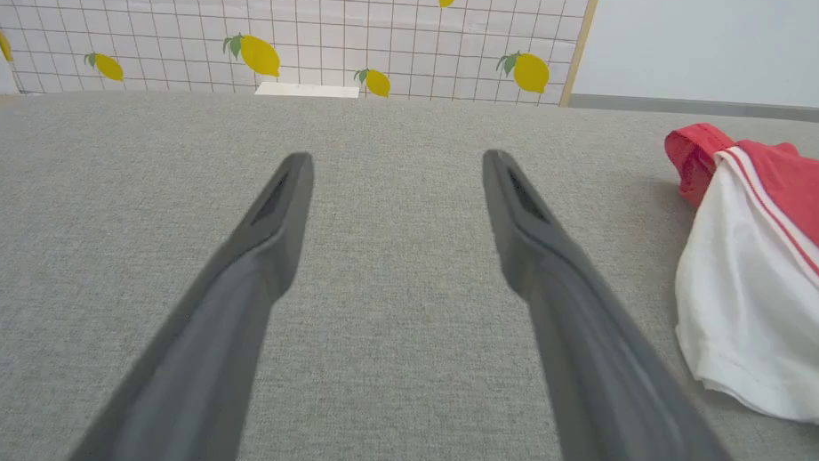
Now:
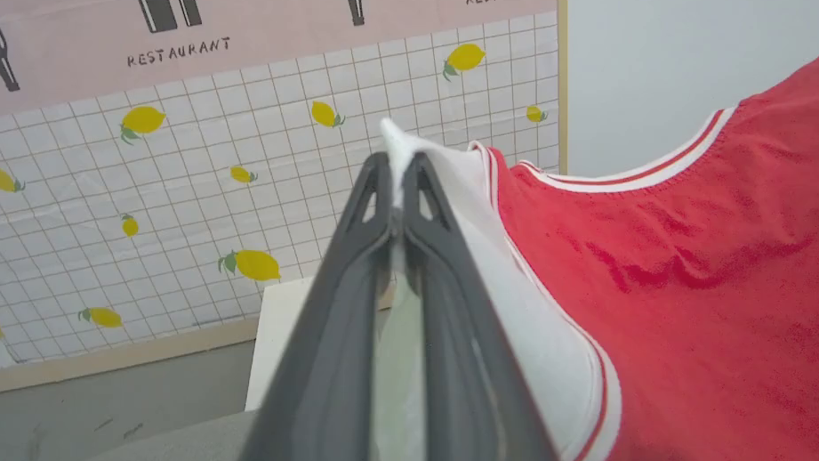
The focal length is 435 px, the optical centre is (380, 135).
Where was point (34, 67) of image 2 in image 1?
out of view
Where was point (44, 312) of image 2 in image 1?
[54, 46]
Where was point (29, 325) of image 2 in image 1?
[38, 55]
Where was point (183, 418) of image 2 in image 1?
hidden
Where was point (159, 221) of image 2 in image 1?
out of view
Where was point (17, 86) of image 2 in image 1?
out of view
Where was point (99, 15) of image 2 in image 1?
out of view
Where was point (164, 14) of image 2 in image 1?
out of view
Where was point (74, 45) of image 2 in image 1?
out of view
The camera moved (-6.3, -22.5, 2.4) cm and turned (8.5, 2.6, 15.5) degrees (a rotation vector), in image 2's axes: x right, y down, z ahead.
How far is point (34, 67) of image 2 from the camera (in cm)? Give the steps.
Match in image 1: out of view, so can't triangulate
Depth by eye ≈ 70.5 cm
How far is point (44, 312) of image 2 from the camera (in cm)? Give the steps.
Match in image 1: (54, 46)
Lens distortion: too large to triangulate
Depth by eye ≈ 87.9 cm
